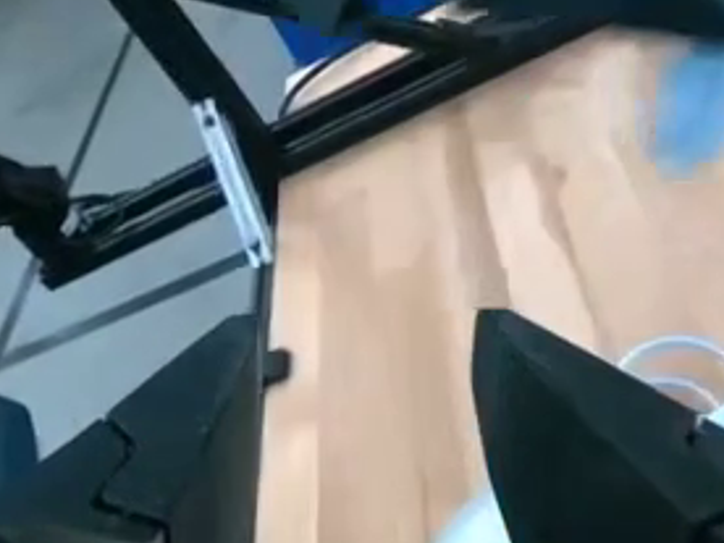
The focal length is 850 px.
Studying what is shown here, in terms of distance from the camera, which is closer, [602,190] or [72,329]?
[602,190]

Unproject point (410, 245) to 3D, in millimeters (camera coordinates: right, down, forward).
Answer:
(34, -20, 634)

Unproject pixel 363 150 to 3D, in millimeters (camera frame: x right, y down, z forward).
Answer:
(0, -108, 754)

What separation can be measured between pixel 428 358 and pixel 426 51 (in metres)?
0.285

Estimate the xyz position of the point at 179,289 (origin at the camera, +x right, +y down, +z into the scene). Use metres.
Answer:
(-0.518, 0.050, 2.382)

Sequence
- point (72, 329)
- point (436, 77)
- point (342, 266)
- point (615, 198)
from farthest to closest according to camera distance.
point (72, 329) > point (436, 77) > point (342, 266) > point (615, 198)

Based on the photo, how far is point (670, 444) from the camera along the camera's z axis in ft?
0.239

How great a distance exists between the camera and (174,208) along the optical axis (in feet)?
2.695

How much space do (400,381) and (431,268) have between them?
93mm

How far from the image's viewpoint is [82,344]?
2.441 meters

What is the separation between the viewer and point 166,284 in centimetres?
244.6

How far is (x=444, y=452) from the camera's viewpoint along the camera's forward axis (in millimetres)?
499

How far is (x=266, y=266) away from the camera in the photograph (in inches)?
27.94

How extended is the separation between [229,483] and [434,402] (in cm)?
45.3

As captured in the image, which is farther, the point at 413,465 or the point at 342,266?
the point at 342,266

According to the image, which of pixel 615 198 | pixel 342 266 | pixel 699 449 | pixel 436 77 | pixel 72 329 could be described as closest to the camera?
pixel 699 449

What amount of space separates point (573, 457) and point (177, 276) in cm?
243.2

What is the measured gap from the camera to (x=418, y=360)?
0.554 metres

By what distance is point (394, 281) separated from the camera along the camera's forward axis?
0.615 m

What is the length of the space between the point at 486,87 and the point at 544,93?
0.202ft

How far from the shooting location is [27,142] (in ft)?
11.865

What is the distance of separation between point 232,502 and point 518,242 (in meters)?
0.514

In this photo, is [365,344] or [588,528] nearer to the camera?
[588,528]
